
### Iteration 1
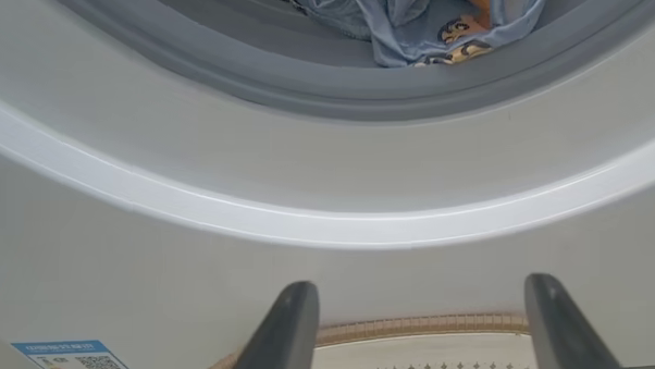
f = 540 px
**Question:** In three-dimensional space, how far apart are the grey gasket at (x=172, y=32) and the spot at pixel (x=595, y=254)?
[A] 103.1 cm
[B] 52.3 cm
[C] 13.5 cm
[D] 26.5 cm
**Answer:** [D] 26.5 cm


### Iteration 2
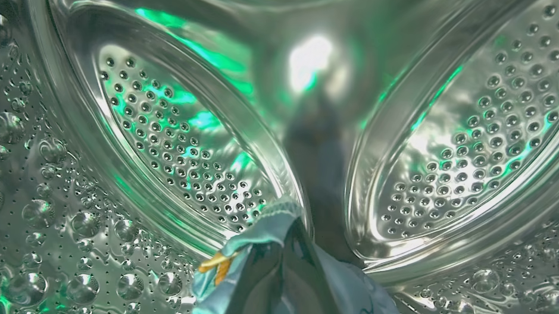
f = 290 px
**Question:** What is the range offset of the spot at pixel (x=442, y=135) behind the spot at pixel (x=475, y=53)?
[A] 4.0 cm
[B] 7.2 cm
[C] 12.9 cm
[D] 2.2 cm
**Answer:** [A] 4.0 cm

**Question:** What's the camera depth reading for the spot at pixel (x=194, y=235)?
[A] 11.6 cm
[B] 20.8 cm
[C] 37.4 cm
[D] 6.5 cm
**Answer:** [C] 37.4 cm

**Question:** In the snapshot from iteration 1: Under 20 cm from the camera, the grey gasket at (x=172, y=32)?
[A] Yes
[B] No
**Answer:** [B] No


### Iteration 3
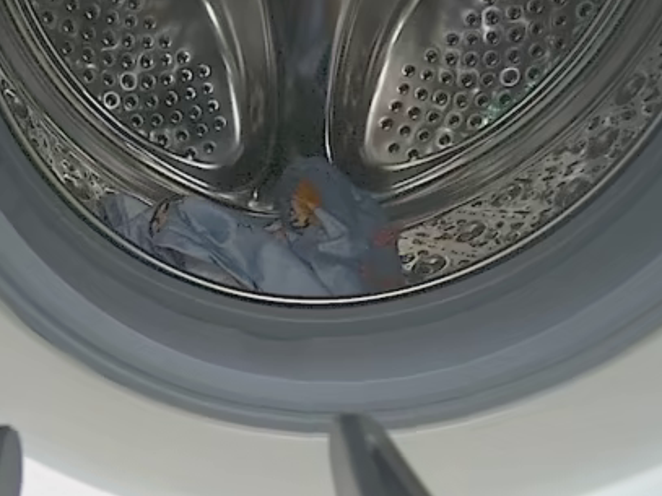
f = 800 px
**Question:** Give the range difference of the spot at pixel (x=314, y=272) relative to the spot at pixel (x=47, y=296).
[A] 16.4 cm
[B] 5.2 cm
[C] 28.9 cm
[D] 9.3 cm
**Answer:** [A] 16.4 cm

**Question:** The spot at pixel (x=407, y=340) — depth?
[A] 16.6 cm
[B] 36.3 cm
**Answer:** [B] 36.3 cm

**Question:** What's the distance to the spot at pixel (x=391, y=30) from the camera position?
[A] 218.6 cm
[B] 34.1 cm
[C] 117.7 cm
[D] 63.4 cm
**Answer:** [D] 63.4 cm

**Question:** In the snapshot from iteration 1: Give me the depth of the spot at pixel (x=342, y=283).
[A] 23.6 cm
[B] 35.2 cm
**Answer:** [B] 35.2 cm

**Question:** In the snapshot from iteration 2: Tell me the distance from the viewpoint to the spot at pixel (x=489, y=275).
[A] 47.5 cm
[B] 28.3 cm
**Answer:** [B] 28.3 cm

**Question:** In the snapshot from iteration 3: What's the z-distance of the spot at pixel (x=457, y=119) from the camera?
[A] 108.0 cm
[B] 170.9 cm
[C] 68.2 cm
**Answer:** [C] 68.2 cm

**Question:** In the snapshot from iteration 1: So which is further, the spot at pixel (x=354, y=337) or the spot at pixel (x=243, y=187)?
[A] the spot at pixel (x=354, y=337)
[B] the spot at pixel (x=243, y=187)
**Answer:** [A] the spot at pixel (x=354, y=337)

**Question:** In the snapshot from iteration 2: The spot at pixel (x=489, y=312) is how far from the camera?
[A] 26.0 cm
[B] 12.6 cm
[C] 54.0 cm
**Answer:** [A] 26.0 cm

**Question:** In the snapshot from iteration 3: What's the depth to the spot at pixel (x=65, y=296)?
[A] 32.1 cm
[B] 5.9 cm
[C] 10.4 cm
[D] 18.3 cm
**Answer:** [A] 32.1 cm

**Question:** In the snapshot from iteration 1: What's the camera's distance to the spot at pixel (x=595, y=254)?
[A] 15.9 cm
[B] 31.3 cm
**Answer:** [B] 31.3 cm

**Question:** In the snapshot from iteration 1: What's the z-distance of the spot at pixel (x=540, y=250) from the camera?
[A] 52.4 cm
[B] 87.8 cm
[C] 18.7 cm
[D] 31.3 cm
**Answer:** [D] 31.3 cm

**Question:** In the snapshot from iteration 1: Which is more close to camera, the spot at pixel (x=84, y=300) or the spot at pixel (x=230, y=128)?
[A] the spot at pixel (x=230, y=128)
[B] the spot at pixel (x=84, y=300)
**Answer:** [A] the spot at pixel (x=230, y=128)

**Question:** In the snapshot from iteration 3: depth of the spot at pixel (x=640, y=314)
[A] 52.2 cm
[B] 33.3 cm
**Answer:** [B] 33.3 cm

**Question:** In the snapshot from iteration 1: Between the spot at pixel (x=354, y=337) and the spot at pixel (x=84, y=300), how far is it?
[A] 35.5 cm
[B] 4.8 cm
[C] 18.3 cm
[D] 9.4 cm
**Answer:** [C] 18.3 cm

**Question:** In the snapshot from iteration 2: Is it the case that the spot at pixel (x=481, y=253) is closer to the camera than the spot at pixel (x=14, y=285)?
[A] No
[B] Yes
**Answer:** [A] No

